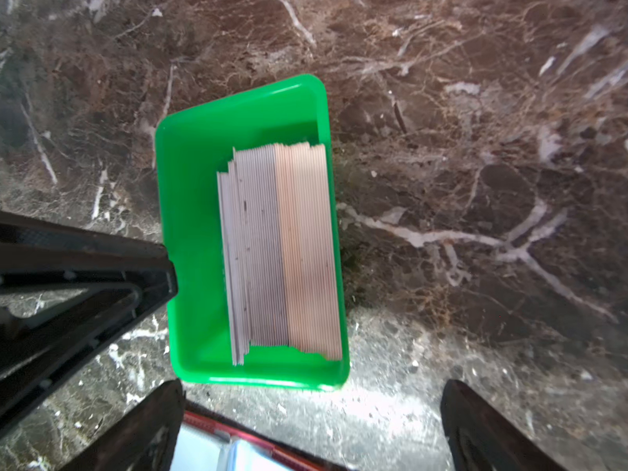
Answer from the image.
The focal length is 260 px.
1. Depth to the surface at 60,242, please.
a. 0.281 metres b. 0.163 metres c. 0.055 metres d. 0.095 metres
d. 0.095 metres
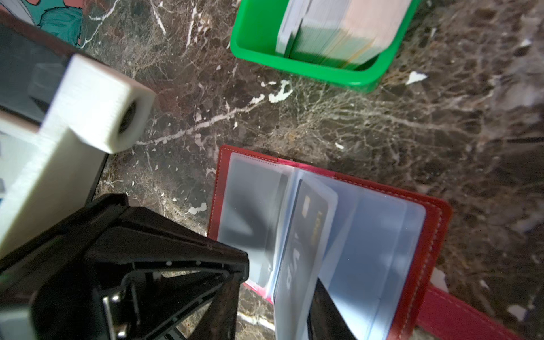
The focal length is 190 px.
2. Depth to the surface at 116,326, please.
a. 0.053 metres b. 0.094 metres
b. 0.094 metres
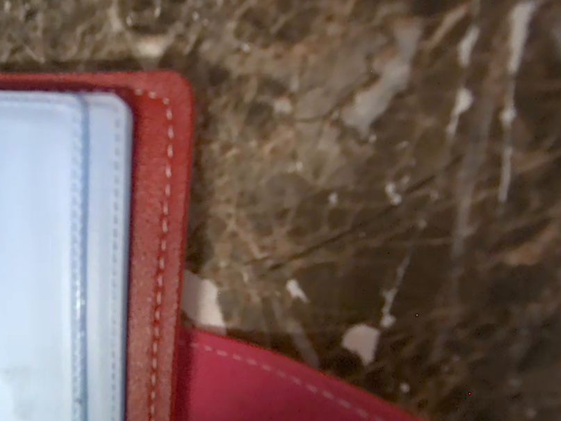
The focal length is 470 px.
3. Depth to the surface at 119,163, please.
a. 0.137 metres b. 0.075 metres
b. 0.075 metres
